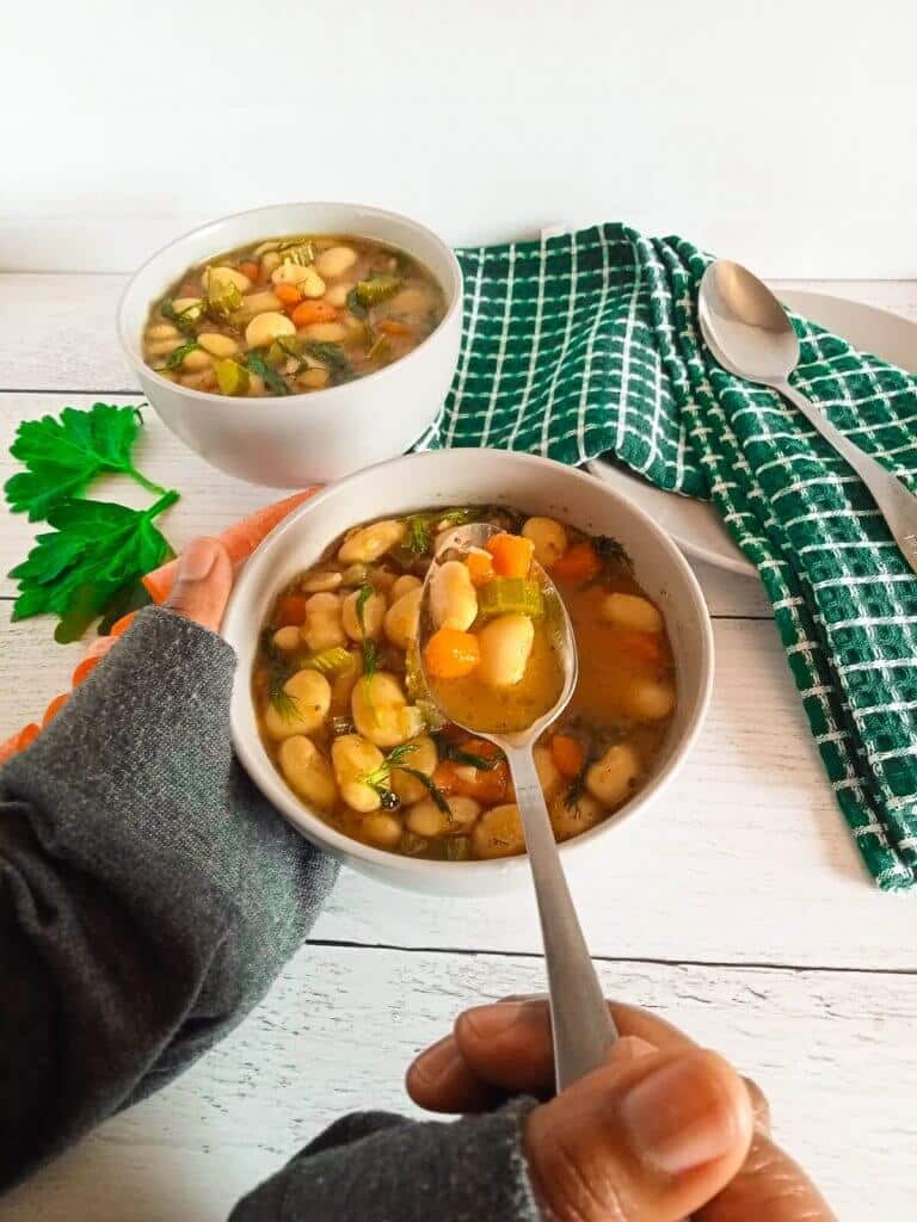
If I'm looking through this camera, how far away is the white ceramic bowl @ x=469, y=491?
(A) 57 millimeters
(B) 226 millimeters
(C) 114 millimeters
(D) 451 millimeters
(D)
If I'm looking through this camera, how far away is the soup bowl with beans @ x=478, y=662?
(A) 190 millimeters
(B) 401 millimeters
(B)
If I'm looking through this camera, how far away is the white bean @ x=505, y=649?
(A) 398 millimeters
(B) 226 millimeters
(A)
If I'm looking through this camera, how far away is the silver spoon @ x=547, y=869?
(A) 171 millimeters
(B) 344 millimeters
(B)
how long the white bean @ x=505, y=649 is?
23 millimeters.
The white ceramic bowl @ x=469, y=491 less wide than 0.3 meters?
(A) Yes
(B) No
(A)
